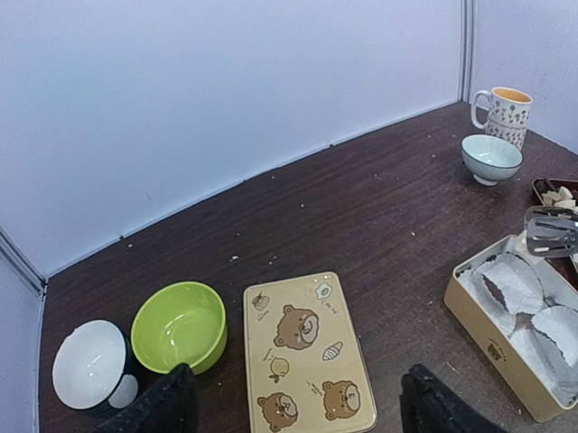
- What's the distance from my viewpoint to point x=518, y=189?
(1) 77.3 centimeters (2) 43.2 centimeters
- 2
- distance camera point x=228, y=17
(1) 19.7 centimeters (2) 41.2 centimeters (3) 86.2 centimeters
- 2
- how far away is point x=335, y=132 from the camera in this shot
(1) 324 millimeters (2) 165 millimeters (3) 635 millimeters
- 3
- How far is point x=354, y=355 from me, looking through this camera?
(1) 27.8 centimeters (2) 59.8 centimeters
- 1
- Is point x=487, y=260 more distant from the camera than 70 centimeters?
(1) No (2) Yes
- 1
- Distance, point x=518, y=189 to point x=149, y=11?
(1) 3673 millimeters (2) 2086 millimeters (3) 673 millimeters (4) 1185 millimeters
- 3
